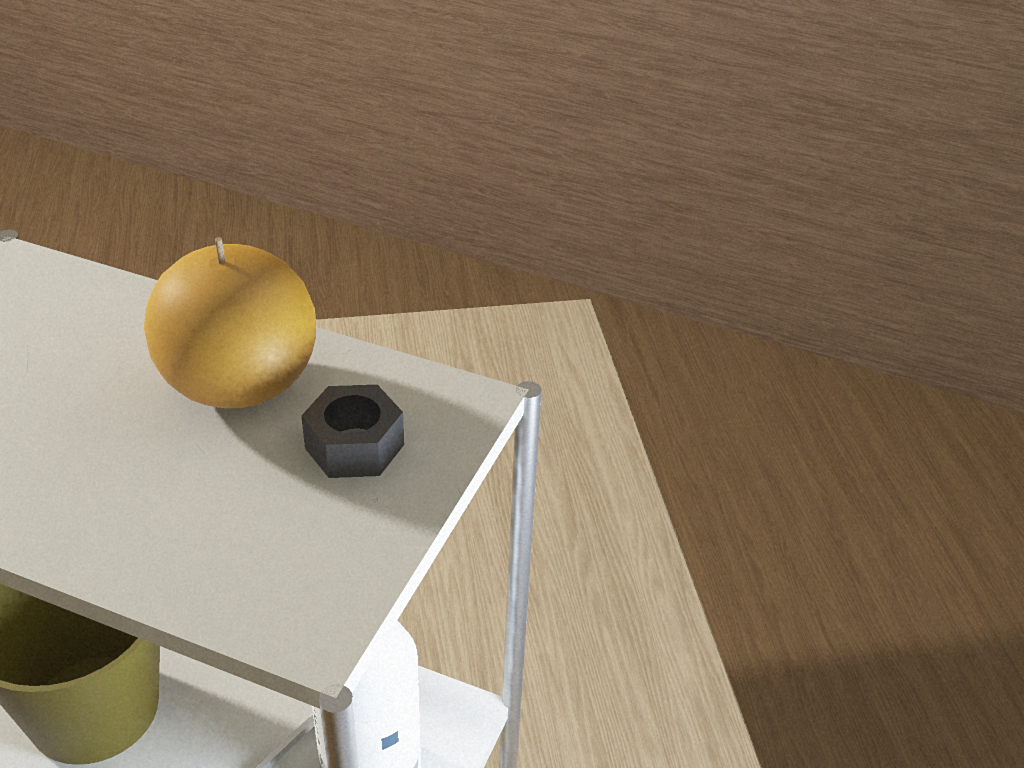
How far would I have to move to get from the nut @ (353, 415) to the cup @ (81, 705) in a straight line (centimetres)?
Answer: In the real scene, the nut @ (353, 415) and the cup @ (81, 705) are separated by 20.5 centimetres, point to point.
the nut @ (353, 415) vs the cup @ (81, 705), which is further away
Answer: For the nut @ (353, 415) versus the cup @ (81, 705), the deeper object is the cup.
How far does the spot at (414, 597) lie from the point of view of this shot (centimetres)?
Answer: The picture puts the spot at (414, 597) at a depth of 121.1 centimetres.
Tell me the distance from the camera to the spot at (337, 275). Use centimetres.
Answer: The distance between the lens and the spot at (337, 275) is 300.2 centimetres.
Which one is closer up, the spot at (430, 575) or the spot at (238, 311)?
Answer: Between the spot at (430, 575) and the spot at (238, 311), the one more in the foreground is the spot at (238, 311).
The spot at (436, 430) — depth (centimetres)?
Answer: The camera's distance to the spot at (436, 430) comes out to 45.6 centimetres.
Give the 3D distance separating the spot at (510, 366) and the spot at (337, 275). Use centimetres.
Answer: The real-world distance between the spot at (510, 366) and the spot at (337, 275) is approximately 159.0 centimetres.
